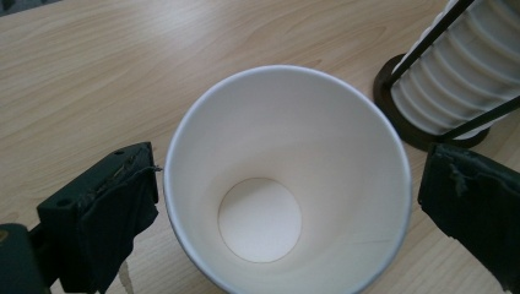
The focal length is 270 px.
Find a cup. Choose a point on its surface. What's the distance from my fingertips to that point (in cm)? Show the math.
Where the fingertips would meet: pixel (283, 151), depth ≈ 11.2 cm
Cup: pixel (287, 179), depth ≈ 18.1 cm
Ahead = object depth − fingertip depth = 18.1 − 11.2 = 6.9 cm
Right of the fingertips ≈ 0.9 cm
Down from the fingertips ≈ 2.0 cm
Distance = √(ahead² + right² + down²) = √(6.9² + 0.9² + 2.0²) = 7.2 cm
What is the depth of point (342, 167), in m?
0.131
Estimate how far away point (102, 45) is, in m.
0.243
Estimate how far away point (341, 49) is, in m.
0.273
